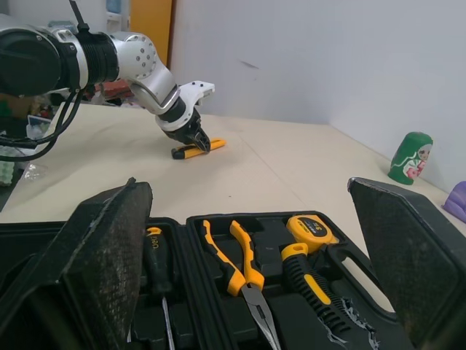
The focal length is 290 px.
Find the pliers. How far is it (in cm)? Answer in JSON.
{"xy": [248, 284], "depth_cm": 25.0}
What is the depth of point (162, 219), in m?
0.303
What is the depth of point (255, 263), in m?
0.270
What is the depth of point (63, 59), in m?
0.299
